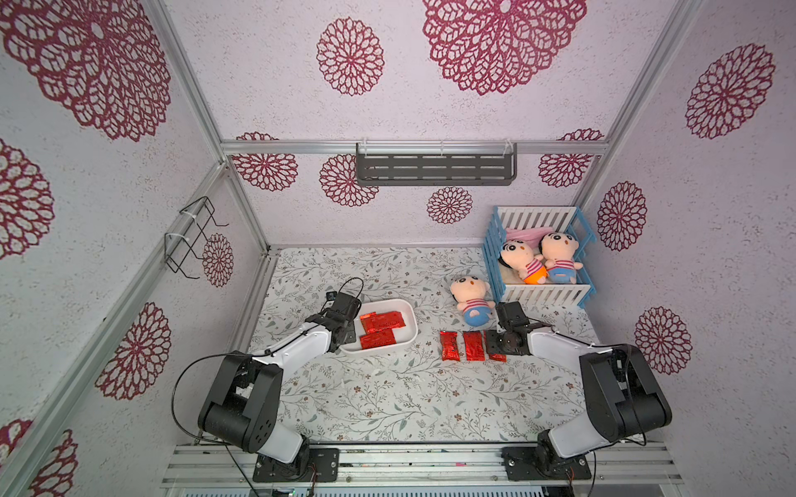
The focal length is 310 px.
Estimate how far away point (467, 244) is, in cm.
127.0
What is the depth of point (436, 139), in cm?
95.1
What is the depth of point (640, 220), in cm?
86.7
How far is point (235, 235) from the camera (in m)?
1.08
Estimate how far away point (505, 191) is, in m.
1.12
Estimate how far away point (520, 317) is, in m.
0.76
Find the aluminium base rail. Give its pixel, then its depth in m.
(194, 465), 0.765 m
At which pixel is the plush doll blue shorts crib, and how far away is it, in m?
(558, 249), 1.020 m
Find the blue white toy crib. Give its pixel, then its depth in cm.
(565, 218), 110.4 cm
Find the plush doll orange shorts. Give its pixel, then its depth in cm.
(519, 256), 103.0 cm
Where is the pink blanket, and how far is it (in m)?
(532, 237), 1.117 m
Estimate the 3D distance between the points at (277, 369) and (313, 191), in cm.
77.4
